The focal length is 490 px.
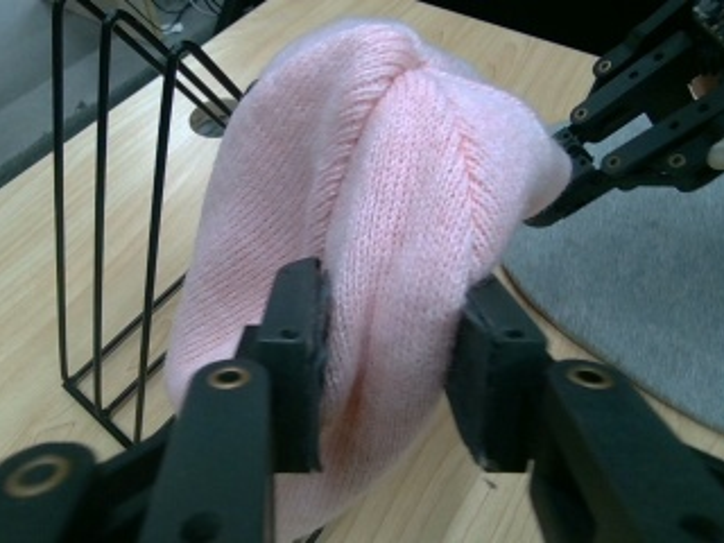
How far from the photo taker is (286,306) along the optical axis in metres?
0.08

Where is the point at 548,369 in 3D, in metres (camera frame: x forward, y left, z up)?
(0.073, -0.027, -0.014)

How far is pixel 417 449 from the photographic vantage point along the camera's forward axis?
0.25 metres

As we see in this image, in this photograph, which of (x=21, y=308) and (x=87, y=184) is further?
(x=87, y=184)

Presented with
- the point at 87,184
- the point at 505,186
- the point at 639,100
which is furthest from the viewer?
the point at 87,184

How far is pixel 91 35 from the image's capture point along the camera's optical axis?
4.874 feet

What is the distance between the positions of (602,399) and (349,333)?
0.135 ft

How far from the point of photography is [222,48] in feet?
1.48

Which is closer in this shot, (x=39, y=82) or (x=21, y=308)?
(x=21, y=308)

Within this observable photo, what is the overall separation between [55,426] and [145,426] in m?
0.05

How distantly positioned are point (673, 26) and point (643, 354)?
0.16 m

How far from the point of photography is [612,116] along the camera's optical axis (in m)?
0.22

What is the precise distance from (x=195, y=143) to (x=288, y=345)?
1.127 feet

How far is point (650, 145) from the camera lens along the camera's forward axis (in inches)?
8.00

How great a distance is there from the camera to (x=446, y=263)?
87 mm

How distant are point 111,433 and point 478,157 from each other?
244 mm

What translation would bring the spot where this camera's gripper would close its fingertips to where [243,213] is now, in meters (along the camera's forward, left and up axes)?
(0.017, 0.034, 0.023)

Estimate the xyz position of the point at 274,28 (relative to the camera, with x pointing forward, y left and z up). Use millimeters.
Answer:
(473, 85, 237)

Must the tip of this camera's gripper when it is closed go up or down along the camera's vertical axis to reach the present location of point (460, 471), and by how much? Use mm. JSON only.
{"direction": "down", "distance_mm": 92}

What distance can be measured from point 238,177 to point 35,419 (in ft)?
0.71

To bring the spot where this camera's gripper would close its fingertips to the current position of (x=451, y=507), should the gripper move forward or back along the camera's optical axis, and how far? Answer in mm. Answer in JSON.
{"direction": "forward", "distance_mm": 124}

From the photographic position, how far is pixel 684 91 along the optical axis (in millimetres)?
219

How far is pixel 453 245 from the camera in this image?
0.09 metres

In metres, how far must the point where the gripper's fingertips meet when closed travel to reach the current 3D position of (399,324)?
0.03

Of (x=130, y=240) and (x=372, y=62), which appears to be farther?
(x=130, y=240)

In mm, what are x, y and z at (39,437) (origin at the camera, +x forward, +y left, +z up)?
(247, 170, -88)

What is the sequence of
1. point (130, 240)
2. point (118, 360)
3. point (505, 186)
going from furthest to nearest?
1. point (130, 240)
2. point (118, 360)
3. point (505, 186)
